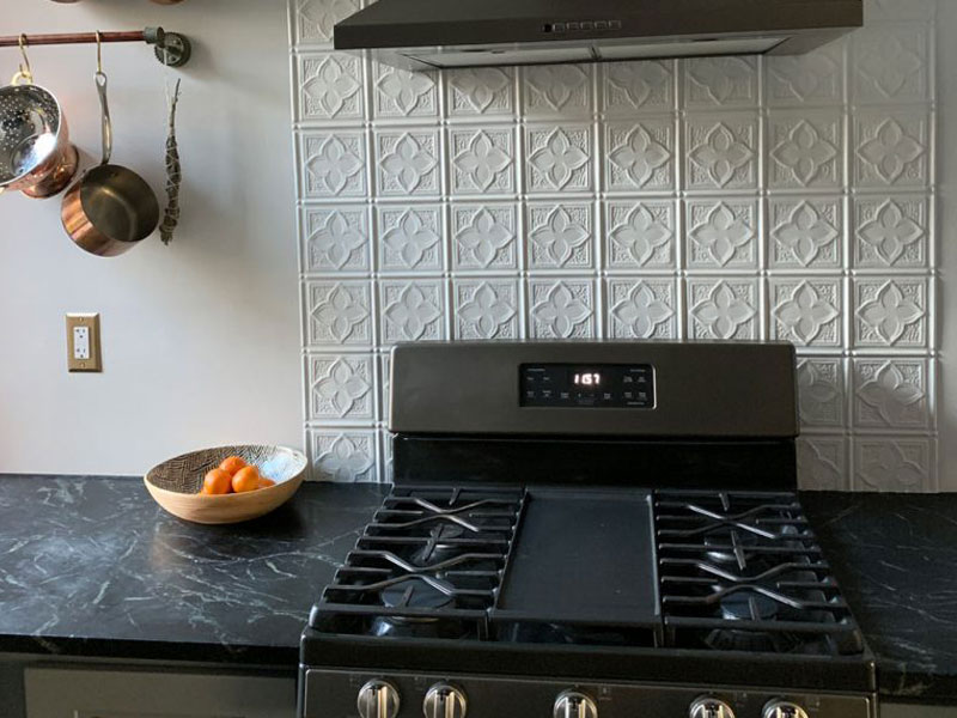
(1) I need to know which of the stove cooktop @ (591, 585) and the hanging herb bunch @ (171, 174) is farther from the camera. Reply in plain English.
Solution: The hanging herb bunch is the farther one.
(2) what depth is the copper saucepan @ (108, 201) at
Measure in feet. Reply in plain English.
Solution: About 9.5 feet.
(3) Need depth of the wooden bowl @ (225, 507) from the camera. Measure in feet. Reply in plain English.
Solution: 8.8 feet.
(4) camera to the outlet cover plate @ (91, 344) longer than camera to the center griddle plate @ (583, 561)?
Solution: yes
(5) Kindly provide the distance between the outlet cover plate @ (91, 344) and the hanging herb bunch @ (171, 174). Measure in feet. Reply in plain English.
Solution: 1.2 feet
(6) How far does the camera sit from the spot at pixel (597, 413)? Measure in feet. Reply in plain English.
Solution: Around 9.1 feet.
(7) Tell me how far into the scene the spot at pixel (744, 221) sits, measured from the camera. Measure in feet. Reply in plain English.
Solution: It's roughly 9.2 feet from the lens.
